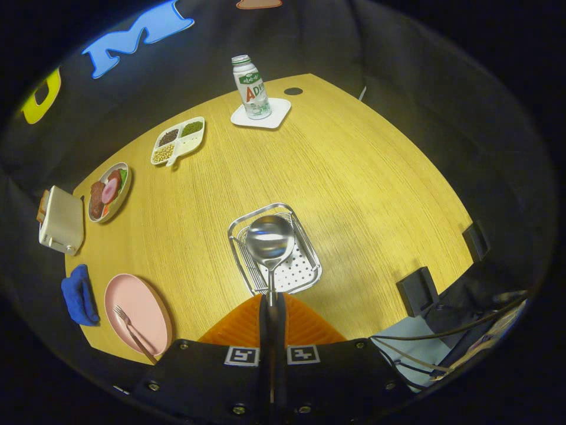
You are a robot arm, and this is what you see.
> What is the distance between the camera and pixel (373, 93)? A rough figure will do.
roughly 504 millimeters
> Which is closer to the camera if you compare pixel (347, 218) and pixel (330, 317)?
pixel (330, 317)
> Check if pixel (204, 198) is closer to camera than pixel (114, 166). True or false?
true
> Where along the depth axis is pixel (134, 330), counting from the camera? A rough figure will do.
roughly 222 millimeters
